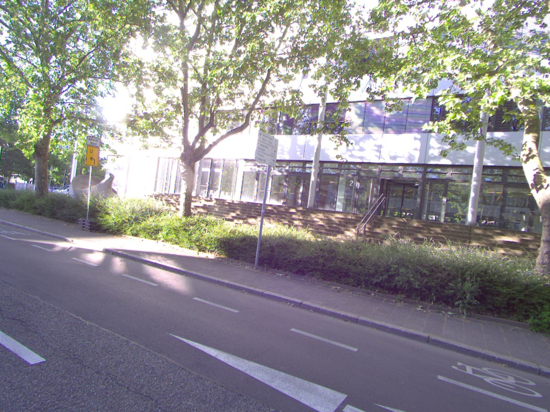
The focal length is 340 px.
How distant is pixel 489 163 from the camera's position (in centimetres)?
1820

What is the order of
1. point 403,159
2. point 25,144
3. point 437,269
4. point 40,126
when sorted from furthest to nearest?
point 403,159, point 40,126, point 25,144, point 437,269

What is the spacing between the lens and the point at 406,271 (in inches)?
294

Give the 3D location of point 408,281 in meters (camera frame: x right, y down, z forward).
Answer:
(2.89, 1.59, 7.49)

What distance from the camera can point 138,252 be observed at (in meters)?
9.56

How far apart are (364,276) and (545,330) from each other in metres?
3.32

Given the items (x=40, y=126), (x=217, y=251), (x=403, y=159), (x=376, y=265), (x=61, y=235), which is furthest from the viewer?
(x=403, y=159)

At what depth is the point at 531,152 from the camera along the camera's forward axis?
7.99 m

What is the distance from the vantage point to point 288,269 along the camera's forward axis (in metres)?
8.99

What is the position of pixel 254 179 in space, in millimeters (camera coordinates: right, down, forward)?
(-1660, -1981, 26721)

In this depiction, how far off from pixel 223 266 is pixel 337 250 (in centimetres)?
307

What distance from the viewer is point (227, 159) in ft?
87.6

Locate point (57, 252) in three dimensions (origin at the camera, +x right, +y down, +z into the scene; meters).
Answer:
(-5.56, 1.13, 8.37)

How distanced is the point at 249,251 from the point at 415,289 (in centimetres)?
436

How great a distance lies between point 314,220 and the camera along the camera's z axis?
670 inches

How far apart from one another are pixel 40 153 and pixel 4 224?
5008 mm

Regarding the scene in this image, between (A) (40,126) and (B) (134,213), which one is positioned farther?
(A) (40,126)

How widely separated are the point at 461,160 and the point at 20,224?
825 inches

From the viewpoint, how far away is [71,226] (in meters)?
13.8

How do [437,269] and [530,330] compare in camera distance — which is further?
[437,269]

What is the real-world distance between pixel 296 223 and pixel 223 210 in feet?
16.0

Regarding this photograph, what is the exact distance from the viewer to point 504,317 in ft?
22.3

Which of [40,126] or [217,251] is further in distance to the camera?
[40,126]
